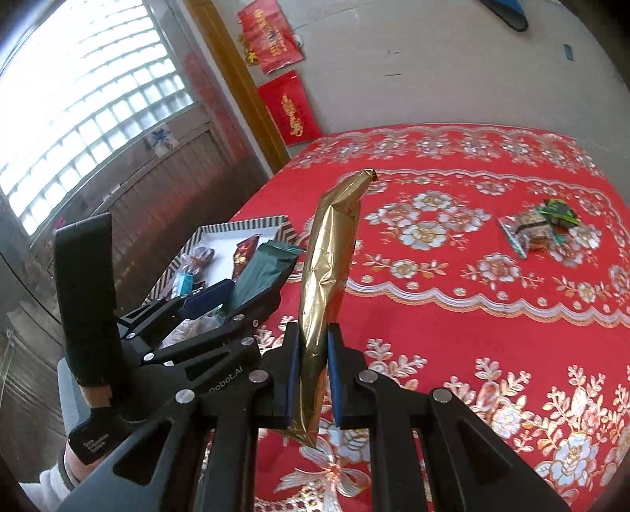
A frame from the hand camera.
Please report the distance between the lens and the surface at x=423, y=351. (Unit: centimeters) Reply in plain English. The surface at x=423, y=351 is at a depth of 18.8 centimeters.
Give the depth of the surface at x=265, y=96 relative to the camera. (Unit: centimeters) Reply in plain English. The distance between the lens and the surface at x=265, y=96 is 69.7 centimeters.
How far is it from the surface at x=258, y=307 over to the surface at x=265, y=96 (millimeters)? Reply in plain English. The estimated distance from the surface at x=265, y=96 to the surface at x=258, y=307 is 837 millimeters.
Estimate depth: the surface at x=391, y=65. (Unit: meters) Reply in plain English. The range from the camera to the surface at x=391, y=65 is 0.463 meters.
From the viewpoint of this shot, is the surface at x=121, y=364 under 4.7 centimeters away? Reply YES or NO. NO
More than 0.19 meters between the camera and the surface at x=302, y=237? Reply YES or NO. YES
